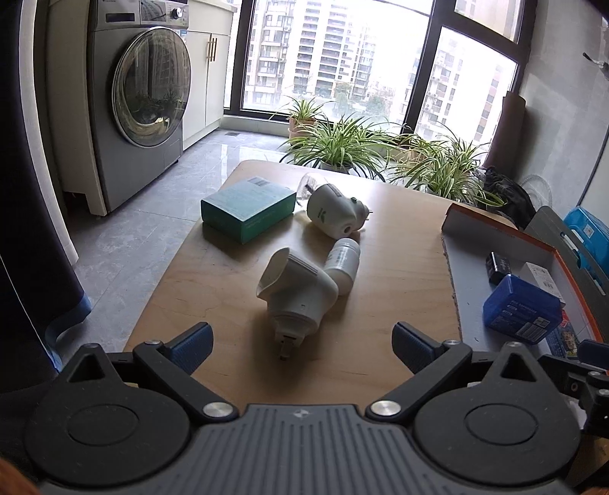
Question: At what distance from the camera does the spot at pixel x=410, y=118 appear?
(a) 345 centimetres
(b) 166 centimetres
Answer: (b) 166 centimetres

Question: Depth estimate for the spot at pixel x=139, y=189, please.
(a) 100 centimetres
(b) 205 centimetres
Answer: (a) 100 centimetres

Question: Is the spot at pixel x=287, y=316 further away from the camera than the spot at pixel x=215, y=144?
(a) Yes
(b) No
Answer: (b) No

Question: From the camera's point of view, which is nearer: the spot at pixel x=129, y=195 or the spot at pixel x=74, y=159?
(a) the spot at pixel x=74, y=159
(b) the spot at pixel x=129, y=195
Answer: (a) the spot at pixel x=74, y=159

Question: Estimate depth: the spot at pixel x=362, y=152.
(a) 123 centimetres
(b) 293 centimetres
(c) 190 centimetres
(d) 453 centimetres
Answer: (a) 123 centimetres

Question: I'm wondering how far the spot at pixel x=139, y=189 is from the spot at pixel x=287, y=316.
(a) 33 centimetres
(b) 109 centimetres
(c) 60 centimetres
Answer: (b) 109 centimetres

